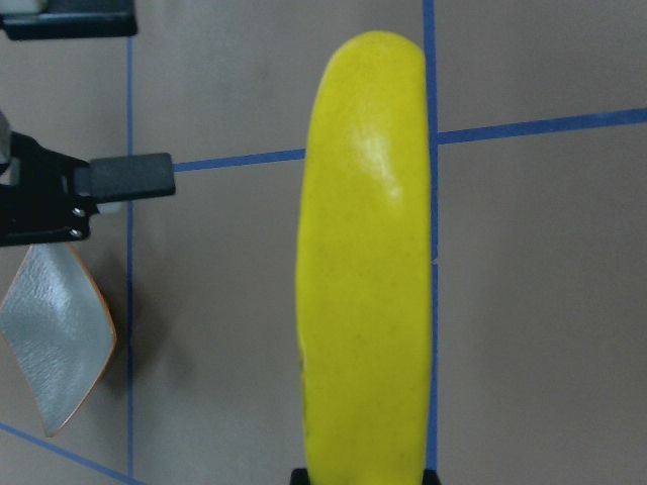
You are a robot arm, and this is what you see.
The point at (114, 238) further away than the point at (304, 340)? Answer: yes
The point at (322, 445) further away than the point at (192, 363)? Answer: no
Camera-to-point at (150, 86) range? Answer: 0.575m
